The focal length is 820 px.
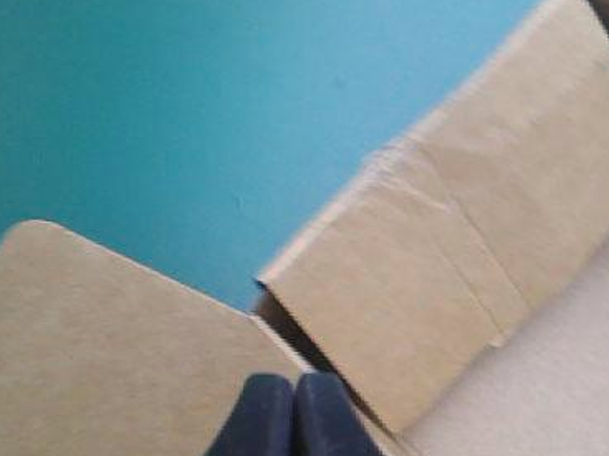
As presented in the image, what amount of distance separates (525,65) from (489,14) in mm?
131

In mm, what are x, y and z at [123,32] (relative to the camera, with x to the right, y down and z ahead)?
(-107, -116, 478)

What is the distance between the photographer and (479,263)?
0.360 meters

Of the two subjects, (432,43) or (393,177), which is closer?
(393,177)

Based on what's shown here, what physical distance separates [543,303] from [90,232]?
23.5 cm

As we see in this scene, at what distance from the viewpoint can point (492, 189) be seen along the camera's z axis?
349 millimetres

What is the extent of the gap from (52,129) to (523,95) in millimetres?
262

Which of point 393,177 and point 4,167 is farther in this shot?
point 4,167

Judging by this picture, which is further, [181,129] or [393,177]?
[181,129]

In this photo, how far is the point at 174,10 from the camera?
0.480 metres

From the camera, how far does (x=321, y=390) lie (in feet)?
0.365

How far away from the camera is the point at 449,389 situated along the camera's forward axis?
0.388m

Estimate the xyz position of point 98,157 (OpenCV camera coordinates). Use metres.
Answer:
(-0.115, -0.039, 0.452)

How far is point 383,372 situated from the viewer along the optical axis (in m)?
0.349

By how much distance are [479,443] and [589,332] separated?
0.075m

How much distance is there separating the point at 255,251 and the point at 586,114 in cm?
17.4

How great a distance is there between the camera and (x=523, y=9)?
46.0 cm

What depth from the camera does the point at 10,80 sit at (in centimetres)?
47.4

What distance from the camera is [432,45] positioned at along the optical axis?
0.457 meters

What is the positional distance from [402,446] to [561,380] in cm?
8.0

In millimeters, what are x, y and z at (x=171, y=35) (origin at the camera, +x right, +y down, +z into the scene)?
(-78, -113, 475)
